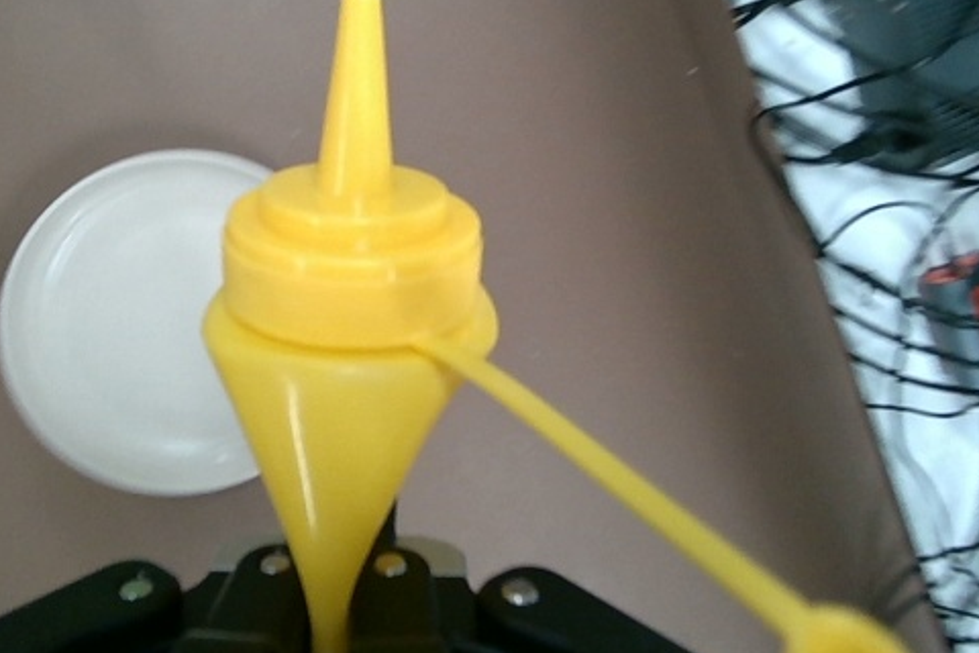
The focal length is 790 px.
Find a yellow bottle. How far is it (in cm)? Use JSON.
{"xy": [351, 256], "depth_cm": 10.6}
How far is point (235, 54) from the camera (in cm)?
47.0
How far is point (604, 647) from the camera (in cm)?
9.7
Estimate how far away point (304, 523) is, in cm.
11.2
